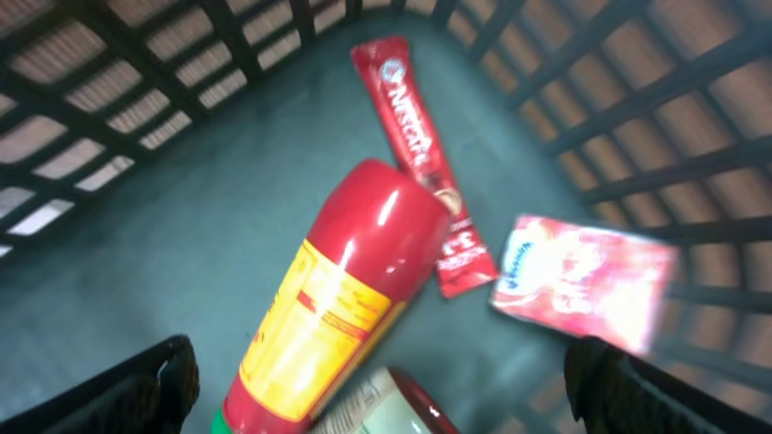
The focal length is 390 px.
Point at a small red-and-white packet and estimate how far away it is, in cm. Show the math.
Pixel: (379, 56)
Endpoints: (377, 40), (471, 287)
Span in pixels = √((471 − 377)² + (287 − 40)²) = 264 px
Physical span ≈ 15.3 cm
Distance from the camera = focal length × physical span ÷ span in pixels = 390 × 15.3 ÷ 264 = 22.6 cm
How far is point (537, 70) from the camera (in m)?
0.20
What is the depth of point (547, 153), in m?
0.23
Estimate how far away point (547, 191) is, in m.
0.23
